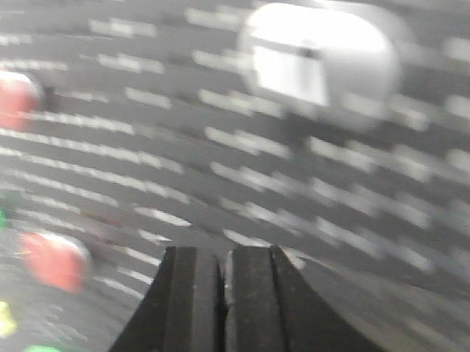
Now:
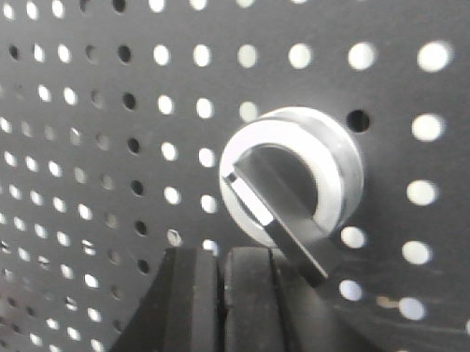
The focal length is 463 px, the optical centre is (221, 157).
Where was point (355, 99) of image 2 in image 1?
out of view
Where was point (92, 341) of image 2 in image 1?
hidden
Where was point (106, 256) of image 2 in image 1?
[193, 172]
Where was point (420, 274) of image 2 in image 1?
out of view
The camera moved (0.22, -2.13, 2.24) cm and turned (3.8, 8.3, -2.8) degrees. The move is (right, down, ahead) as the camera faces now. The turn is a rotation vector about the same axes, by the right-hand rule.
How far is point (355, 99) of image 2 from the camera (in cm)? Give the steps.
In image 1: out of view, so can't triangulate
Depth ~ 11.9 cm
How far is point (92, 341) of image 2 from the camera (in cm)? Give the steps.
In image 1: hidden, so can't triangulate
Depth ~ 21.7 cm
